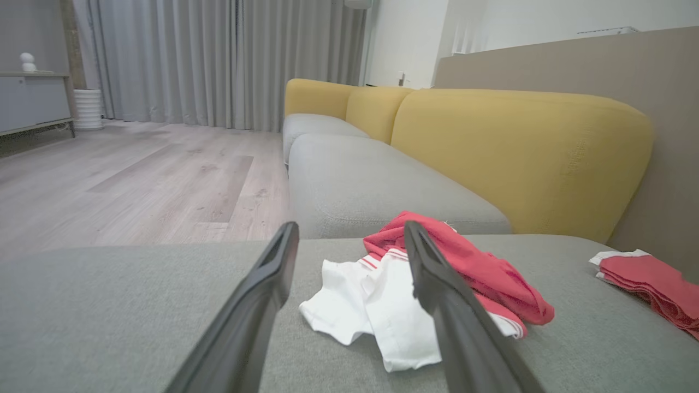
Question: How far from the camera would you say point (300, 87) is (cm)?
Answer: 252.5 cm.

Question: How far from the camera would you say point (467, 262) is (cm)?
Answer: 30.2 cm.

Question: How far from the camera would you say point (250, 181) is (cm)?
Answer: 165.9 cm.

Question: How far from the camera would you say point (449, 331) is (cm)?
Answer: 6.8 cm.

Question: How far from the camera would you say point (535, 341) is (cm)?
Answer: 26.1 cm.

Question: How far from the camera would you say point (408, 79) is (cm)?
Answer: 209.1 cm.

